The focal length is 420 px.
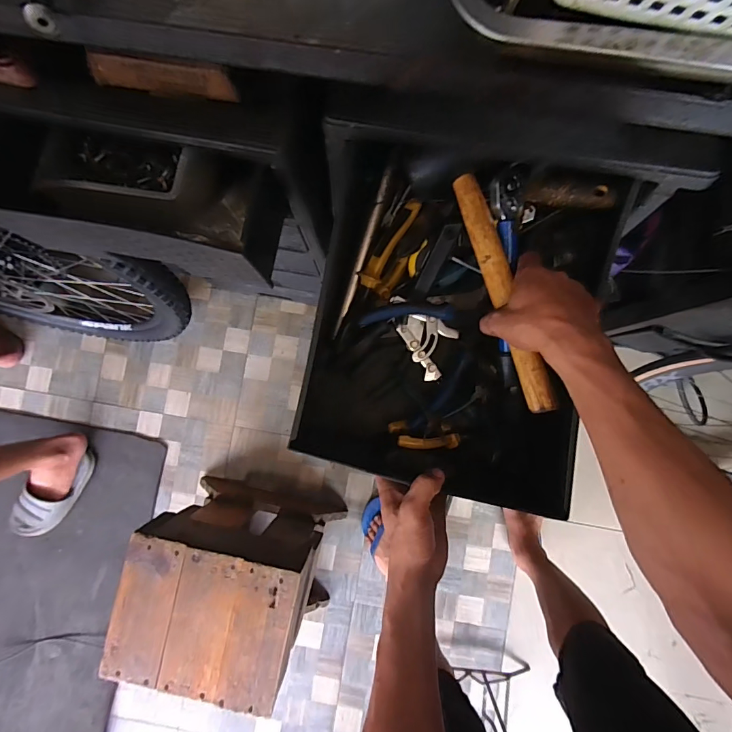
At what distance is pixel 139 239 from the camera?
430 millimetres

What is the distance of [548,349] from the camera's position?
1.199 ft

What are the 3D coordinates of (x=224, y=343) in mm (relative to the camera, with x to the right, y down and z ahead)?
(-388, -63, 1150)

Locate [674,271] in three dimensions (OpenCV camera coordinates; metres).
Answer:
(0.623, -0.190, 0.844)

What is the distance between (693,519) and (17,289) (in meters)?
1.080

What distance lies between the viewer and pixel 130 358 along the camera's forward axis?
1.148 m

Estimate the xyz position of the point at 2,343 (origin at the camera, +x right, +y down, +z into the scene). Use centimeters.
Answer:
(-96.9, -5.9, 111.5)

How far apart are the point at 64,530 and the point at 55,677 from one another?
39.1 centimetres

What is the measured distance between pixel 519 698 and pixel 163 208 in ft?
4.284

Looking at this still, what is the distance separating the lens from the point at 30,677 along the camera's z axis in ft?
3.625

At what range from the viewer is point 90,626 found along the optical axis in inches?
43.17

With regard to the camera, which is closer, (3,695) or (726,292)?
(726,292)

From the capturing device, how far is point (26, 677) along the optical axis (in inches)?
43.40

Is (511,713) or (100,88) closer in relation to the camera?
(100,88)

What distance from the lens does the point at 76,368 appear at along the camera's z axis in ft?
3.797

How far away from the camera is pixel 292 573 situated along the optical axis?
2.338ft

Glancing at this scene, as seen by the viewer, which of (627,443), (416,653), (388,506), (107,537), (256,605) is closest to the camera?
(627,443)

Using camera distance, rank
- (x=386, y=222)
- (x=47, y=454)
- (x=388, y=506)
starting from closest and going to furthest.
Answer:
(x=388, y=506) < (x=386, y=222) < (x=47, y=454)

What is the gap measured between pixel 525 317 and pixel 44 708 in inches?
60.80

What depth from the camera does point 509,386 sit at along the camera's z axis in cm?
50.0

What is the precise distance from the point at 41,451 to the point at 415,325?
99.7cm

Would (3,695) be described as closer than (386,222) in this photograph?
No

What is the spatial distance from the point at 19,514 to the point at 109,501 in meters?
0.210
